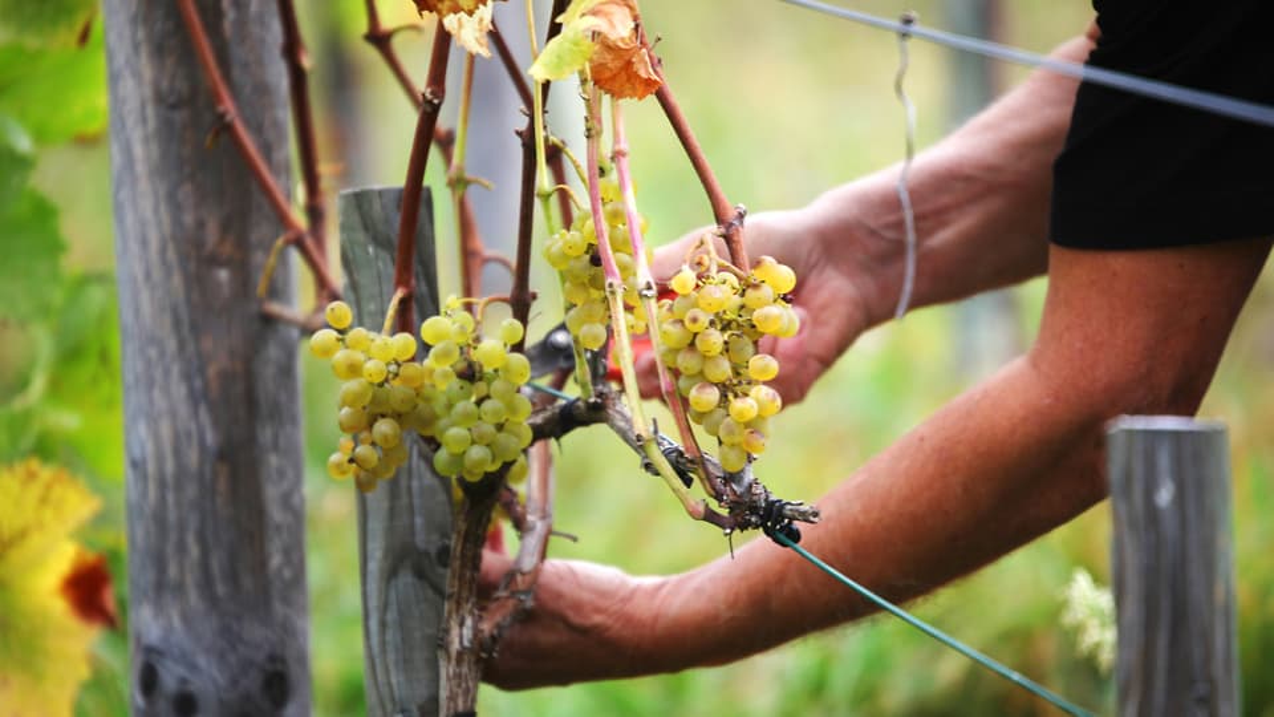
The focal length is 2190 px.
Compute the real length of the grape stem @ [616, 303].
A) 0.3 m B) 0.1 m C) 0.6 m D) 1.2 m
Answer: A) 0.3 m
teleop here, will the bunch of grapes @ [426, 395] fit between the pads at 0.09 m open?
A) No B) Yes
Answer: A) No
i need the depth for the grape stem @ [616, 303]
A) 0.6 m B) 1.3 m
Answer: B) 1.3 m
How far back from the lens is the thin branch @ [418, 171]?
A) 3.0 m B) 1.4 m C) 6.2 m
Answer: B) 1.4 m
